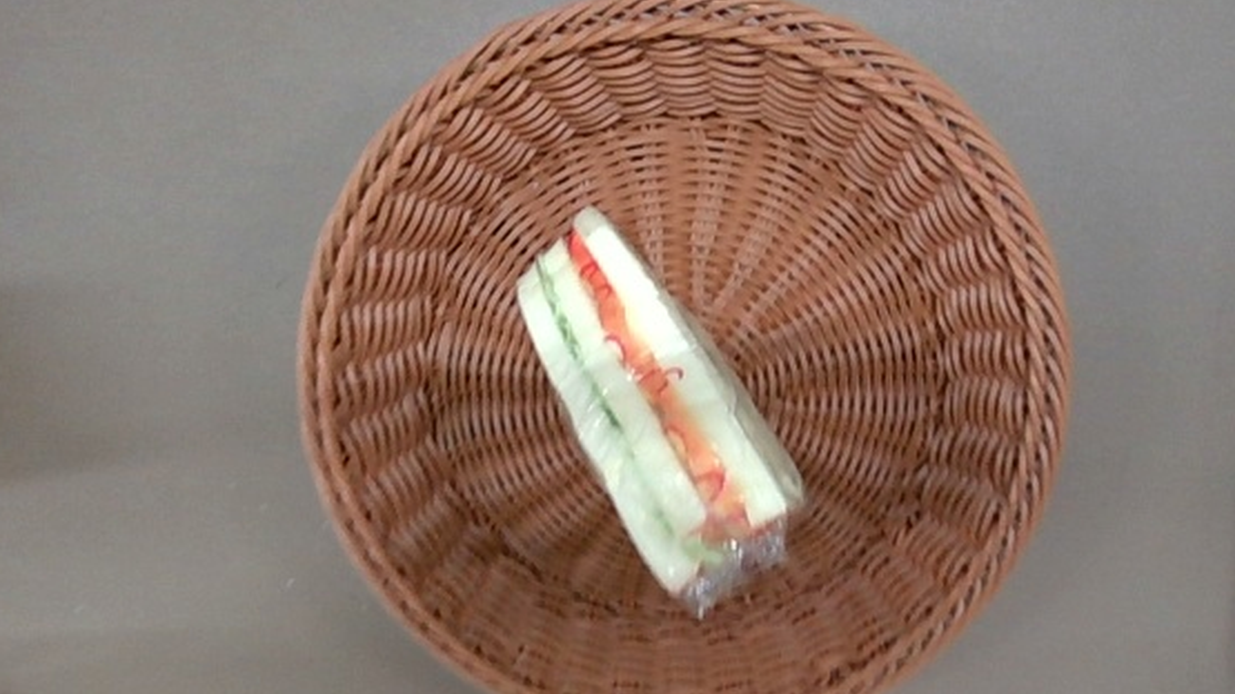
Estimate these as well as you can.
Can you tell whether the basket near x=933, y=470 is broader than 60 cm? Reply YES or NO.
NO

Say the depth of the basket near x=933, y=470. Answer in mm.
It's 373 mm away.

